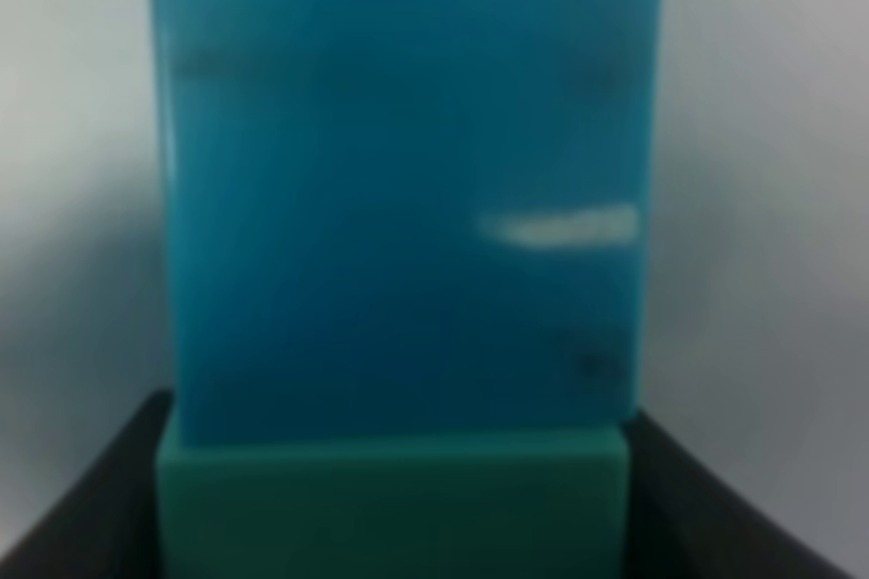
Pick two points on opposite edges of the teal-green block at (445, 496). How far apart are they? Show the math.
True size ≈ 4.2 cm
Edge pixels: (158, 496), (626, 496)
Size in the image = 626 - 158 = 468 px
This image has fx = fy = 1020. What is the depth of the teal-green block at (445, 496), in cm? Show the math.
Depth = focal length * true size / size in the image = 1020 * 4.2 / 468 = 9.2 cm
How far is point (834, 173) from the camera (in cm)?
12.5
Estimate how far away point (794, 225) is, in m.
0.126
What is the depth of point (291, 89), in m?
0.083
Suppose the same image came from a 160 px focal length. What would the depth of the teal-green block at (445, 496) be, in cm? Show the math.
Depth = focal length * true size / size in the image = 160 * 4.2 / 468 = 1.4 cm
